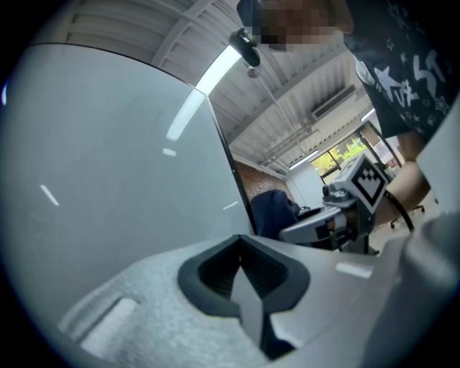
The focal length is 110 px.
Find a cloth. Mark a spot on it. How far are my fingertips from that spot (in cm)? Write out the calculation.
Where the fingertips would meet: pixel (242, 232), depth: about 11.0 cm
Cloth: pixel (273, 212), depth: about 15.9 cm
Ahead = object depth - fingertip depth = 15.9 - 11.0 = 4.9 cm
Right of the fingertips: about 5.2 cm
Down from the fingertips: about -0.8 cm
Straight-line distance = sqrt(ahead^2 + right^2 + down^2) = sqrt(4.9^2 + 5.2^2 + (-0.8)^2) = 7.2 cm
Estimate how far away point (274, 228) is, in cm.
15.6
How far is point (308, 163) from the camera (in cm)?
388.5
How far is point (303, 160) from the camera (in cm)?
339.2
